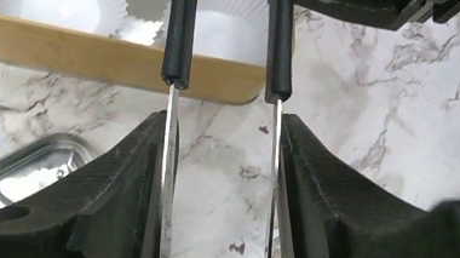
Query: Give the along-axis distance from the fingertip plane to the tray @ 41,46. (in cm) No need to be exact.
Result: Approx. 9 cm.
Query: In the photo, does the tray @ 41,46 appear to the left of the hand?
Result: Yes.
